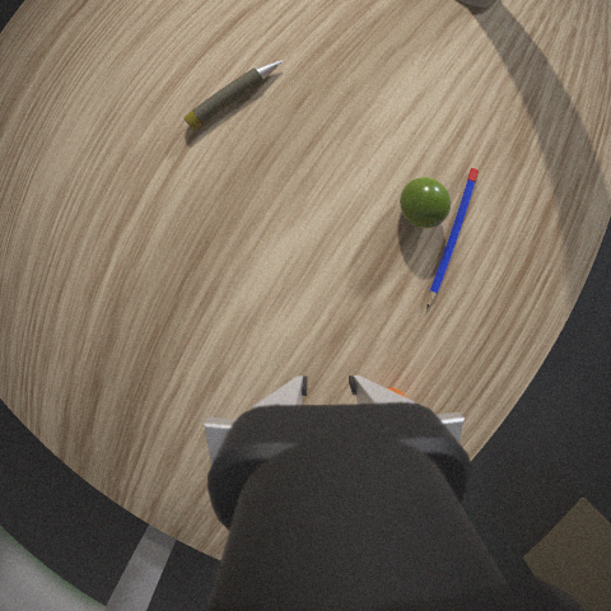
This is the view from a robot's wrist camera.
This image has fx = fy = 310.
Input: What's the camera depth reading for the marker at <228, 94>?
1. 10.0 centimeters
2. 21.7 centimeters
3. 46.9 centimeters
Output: 2
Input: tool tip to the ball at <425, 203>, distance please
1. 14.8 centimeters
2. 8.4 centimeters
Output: 1
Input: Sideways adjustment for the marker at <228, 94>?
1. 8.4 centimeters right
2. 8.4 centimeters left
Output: 2
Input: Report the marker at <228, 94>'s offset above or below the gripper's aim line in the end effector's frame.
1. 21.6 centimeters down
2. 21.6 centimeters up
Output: 2
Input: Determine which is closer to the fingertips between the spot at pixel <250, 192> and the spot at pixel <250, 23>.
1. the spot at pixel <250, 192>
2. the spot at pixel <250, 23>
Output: 1
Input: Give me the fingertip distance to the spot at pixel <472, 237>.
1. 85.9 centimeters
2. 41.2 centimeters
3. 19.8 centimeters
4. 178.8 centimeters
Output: 3
